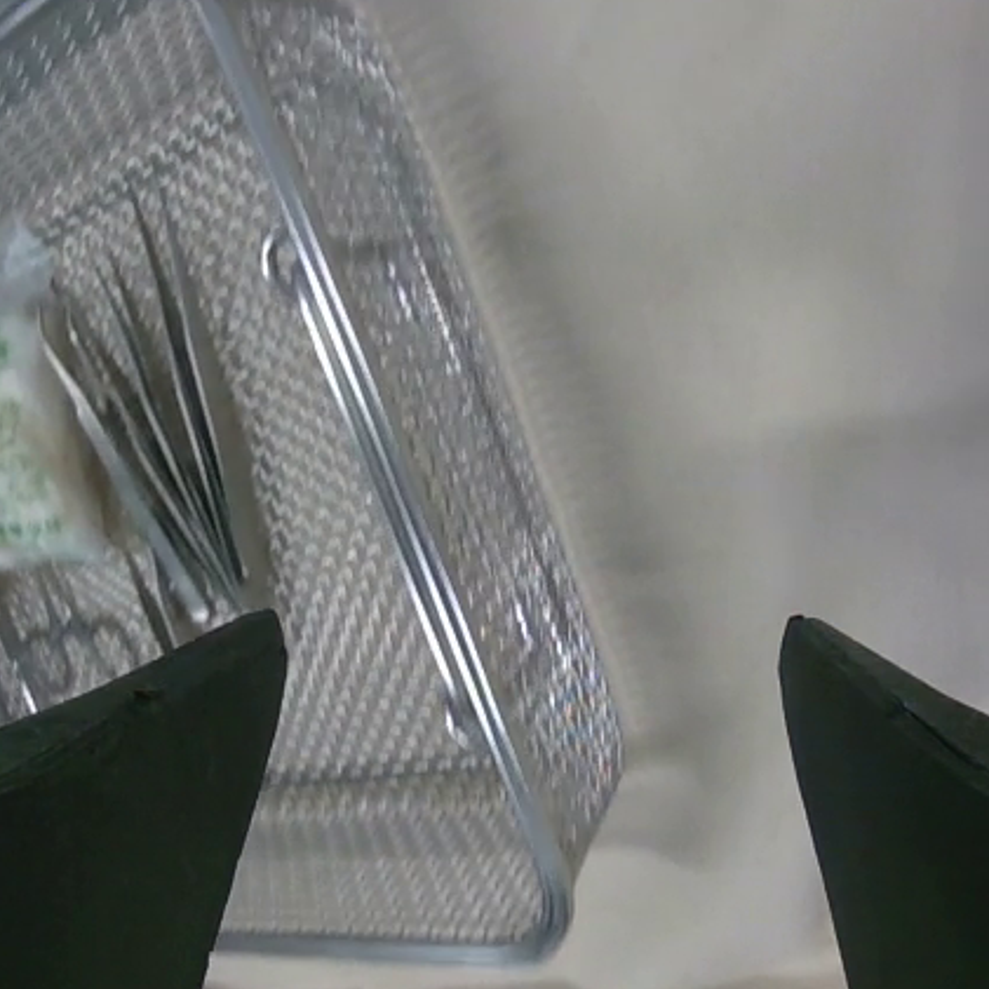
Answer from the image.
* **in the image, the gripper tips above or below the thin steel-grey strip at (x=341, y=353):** below
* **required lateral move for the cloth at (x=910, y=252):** right
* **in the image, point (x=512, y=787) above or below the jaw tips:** below
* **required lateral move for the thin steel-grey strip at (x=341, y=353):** left
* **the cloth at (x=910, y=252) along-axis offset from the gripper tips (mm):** 94
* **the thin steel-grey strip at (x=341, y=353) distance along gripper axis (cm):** 6.9
